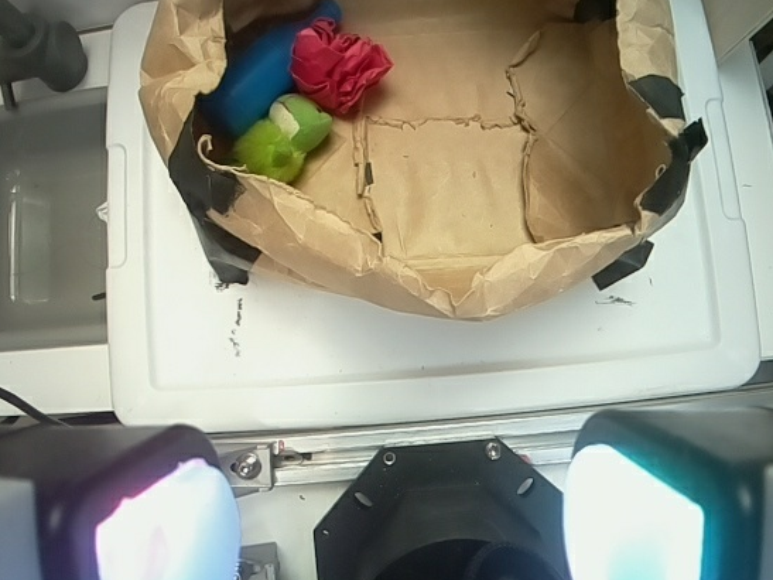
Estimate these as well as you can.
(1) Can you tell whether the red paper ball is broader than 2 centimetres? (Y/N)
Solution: Y.
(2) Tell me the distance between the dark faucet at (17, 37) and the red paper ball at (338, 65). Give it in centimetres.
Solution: About 22 centimetres.
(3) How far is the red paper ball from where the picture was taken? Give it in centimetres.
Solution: About 26 centimetres.
